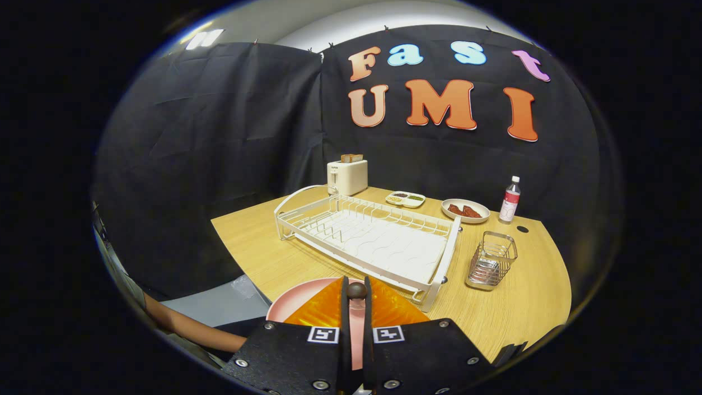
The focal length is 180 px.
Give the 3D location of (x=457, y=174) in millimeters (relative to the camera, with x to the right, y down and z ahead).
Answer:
(474, -122, 716)

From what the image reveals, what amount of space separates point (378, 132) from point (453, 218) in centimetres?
66.4

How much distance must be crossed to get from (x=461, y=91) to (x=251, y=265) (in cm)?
103.2

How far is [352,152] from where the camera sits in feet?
3.588

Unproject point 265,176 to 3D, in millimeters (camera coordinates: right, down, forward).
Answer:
(-502, -143, 992)

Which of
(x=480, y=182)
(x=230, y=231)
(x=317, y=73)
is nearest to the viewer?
(x=230, y=231)

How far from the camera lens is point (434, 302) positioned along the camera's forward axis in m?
0.222

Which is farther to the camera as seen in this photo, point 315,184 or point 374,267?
point 315,184

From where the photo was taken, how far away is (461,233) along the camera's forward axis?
1.438 feet

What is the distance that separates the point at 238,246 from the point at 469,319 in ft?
1.740

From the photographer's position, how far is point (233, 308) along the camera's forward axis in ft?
2.448

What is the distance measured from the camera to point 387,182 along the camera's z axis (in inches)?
38.93

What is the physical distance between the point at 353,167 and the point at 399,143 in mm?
330

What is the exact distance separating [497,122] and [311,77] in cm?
116.7

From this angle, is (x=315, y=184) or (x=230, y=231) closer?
(x=230, y=231)

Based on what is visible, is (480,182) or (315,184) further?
(315,184)

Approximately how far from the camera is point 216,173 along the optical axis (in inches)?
30.62

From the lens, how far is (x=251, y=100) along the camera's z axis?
0.786 metres

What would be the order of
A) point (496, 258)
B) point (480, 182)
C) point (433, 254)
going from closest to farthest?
1. point (496, 258)
2. point (433, 254)
3. point (480, 182)

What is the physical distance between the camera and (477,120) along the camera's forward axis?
0.577 m

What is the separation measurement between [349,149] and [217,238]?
3.349 ft

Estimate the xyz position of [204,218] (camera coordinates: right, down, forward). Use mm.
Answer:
(-818, 125, 769)

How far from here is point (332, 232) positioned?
0.455 m
